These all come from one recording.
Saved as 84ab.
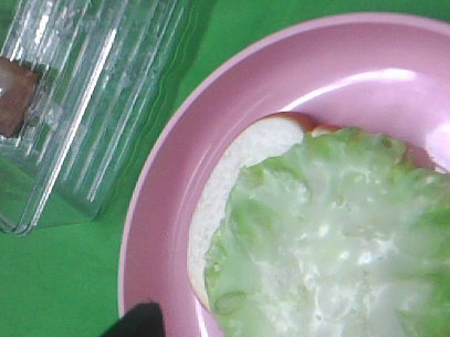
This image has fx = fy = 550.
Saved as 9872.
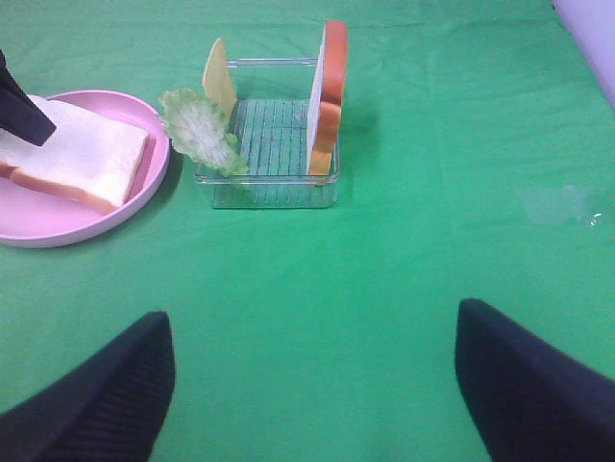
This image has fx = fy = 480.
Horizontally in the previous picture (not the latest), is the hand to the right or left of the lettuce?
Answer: left
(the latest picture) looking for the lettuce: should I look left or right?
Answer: left
